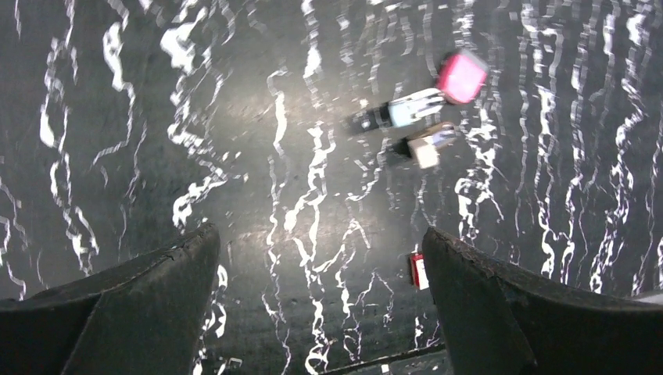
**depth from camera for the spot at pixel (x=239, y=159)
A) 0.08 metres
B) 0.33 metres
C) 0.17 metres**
B) 0.33 metres

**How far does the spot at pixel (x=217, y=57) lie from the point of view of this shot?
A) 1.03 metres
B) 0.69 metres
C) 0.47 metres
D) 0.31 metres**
D) 0.31 metres

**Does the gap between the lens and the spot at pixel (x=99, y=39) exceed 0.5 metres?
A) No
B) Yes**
A) No

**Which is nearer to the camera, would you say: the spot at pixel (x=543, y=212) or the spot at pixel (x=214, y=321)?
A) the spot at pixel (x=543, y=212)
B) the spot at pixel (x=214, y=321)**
B) the spot at pixel (x=214, y=321)

